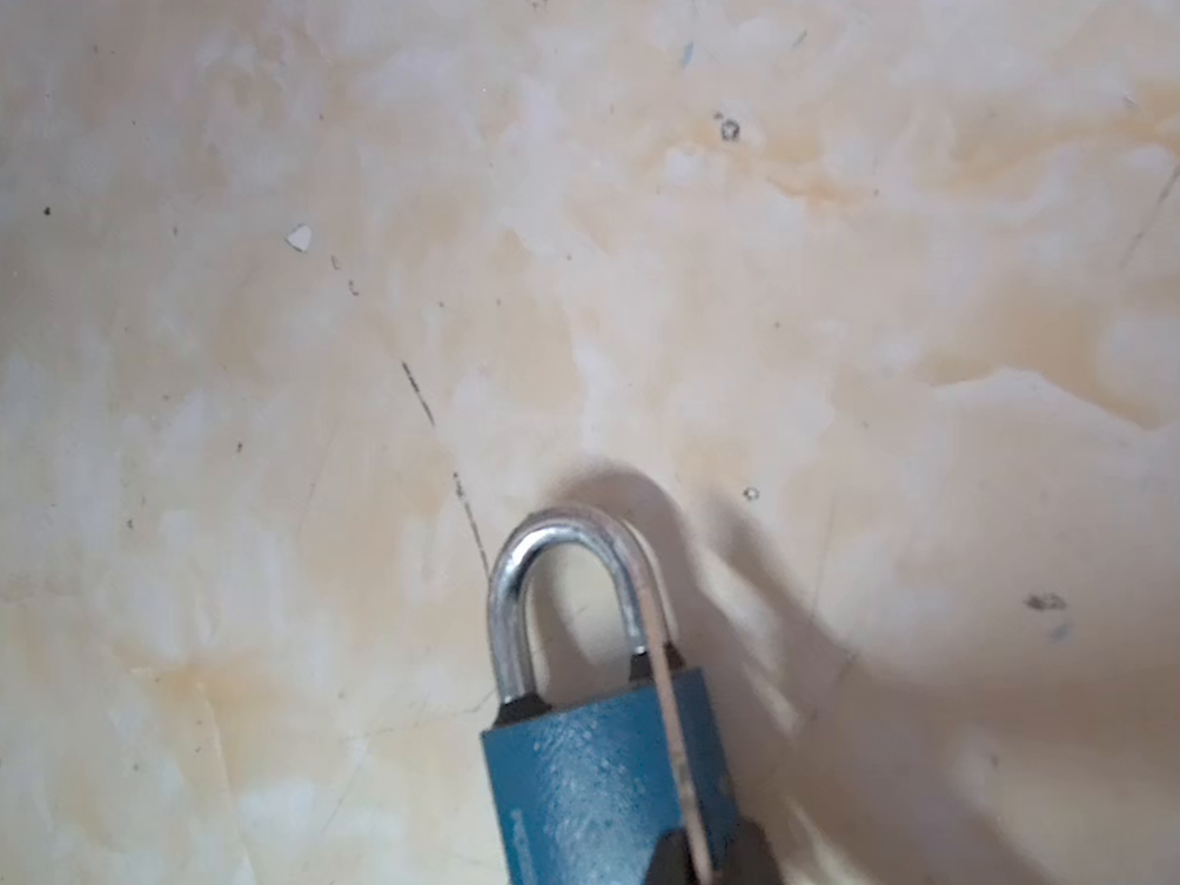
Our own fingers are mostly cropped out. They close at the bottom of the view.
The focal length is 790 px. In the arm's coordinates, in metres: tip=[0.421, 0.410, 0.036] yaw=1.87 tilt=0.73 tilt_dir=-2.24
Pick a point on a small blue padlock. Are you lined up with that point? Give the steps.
Small blue padlock: pixel (578, 763)
Spot straight below the gripper: (690, 883)
Gap right in the picture ≈ -0.021 m
Gap up in the picture ≈ 0.010 m
Picture right, in the arm's axes = (cos(yaw), sin(yaw)) = (cos(1.87), sin(1.87)) = (-0.295, 0.956)
Picture up, in the arm's axes = (-sin(yaw), cos(yaw)) = (-0.956, -0.295)
Move = gap right × picture right + gap up × picture up = -0.021 × (-0.295, 0.956) + 0.010 × (-0.956, -0.295) = (-0.003, -0.023) m
Goal = tip + move = (0.421, 0.410) + (-0.003, -0.023) = (0.418, 0.387) m
Length of the move = √((-0.003)² + (-0.023)²) = 0.023 m
Lined up (within 0.02 m)? 0.023 ≥ 0.02, so no
